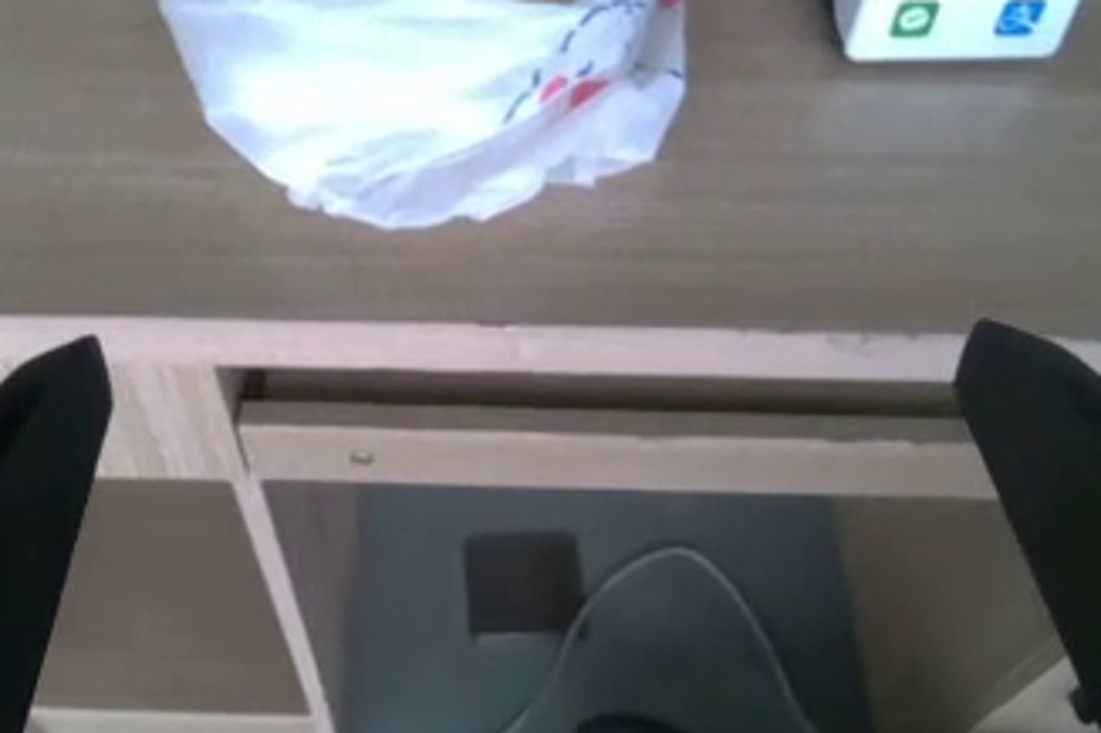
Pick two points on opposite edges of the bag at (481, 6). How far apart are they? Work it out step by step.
Physical size ≈ 21.1 cm
Edge pixels: (160, 6), (680, 6)
Apparent size = 680 − 160 = 520 px
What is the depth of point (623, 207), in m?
0.443
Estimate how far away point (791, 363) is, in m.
0.421
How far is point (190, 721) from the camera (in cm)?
95.0
